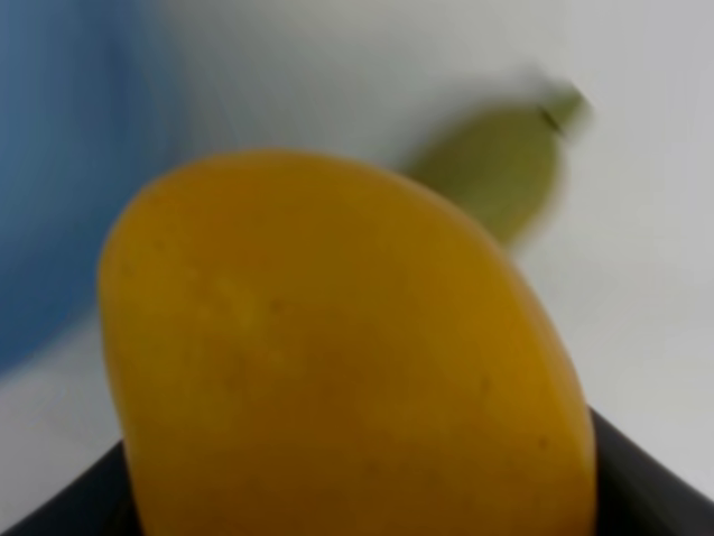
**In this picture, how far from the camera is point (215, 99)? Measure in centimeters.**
About 27.7 cm

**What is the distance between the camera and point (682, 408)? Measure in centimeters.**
About 25.6 cm

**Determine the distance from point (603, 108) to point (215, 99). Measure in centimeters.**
About 15.2 cm

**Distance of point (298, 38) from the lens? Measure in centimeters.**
About 27.4 cm

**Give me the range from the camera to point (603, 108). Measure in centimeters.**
About 25.7 cm

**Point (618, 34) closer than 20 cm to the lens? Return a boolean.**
False

